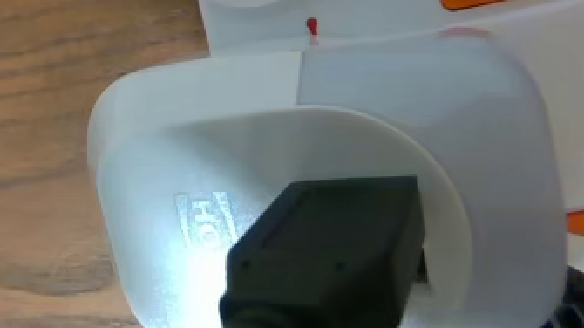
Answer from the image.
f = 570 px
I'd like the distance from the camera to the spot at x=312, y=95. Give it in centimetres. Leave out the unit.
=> 7.3
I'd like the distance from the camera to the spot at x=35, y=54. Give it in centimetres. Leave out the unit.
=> 14.6
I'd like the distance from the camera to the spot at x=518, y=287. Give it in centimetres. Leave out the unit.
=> 7.6
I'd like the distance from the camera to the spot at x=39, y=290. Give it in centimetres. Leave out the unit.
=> 17.5
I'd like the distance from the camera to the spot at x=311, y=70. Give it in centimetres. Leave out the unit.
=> 7.6
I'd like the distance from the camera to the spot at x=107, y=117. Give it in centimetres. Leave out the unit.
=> 8.4
